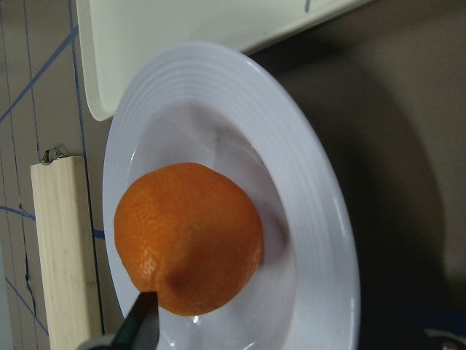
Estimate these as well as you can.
how should the end effector move to reach the orange, relative to itself
A. 3.1 cm left, then 3.4 cm up, then 1.5 cm back B. 3.1 cm right, then 3.4 cm down, then 1.5 cm back C. 3.1 cm right, then 3.4 cm up, then 1.5 cm back D. 3.1 cm left, then 3.4 cm down, then 1.5 cm back
A. 3.1 cm left, then 3.4 cm up, then 1.5 cm back
Please say if the white round plate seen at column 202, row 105 is on the left or right of the tool.
A. left B. right
A. left
How far is the white round plate beyond where the jaws currently end, along the gripper axis?
A. 2.3 cm B. 3.5 cm
A. 2.3 cm
